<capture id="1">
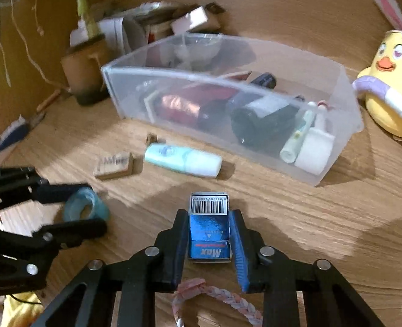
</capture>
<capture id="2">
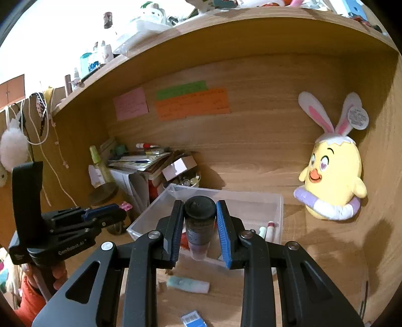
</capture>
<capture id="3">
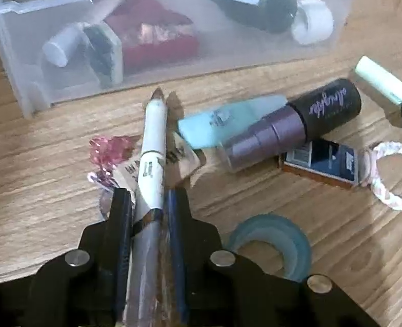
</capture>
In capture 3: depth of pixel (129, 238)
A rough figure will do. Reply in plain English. The depth is 10 cm.
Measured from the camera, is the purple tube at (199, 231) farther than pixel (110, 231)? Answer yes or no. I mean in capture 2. no
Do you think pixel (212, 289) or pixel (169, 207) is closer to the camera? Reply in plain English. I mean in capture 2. I'd say pixel (212, 289).
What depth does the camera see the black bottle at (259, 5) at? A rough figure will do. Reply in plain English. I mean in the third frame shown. 18 cm, roughly.
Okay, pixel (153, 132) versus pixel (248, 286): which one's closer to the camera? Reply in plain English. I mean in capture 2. Pixel (248, 286) sits closer.
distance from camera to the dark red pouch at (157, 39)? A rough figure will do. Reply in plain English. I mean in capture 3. That's 17 cm.
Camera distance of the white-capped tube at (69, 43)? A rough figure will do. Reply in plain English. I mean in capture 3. Looks like 15 cm.
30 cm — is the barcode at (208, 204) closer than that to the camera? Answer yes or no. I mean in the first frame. yes
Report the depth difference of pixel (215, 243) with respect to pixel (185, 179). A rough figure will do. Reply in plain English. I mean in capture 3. Estimated -7 cm.
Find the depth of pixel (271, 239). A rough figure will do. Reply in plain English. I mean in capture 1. About 12 cm from the camera.
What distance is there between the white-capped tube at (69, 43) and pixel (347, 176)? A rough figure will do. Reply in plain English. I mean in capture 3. Close to 17 cm.
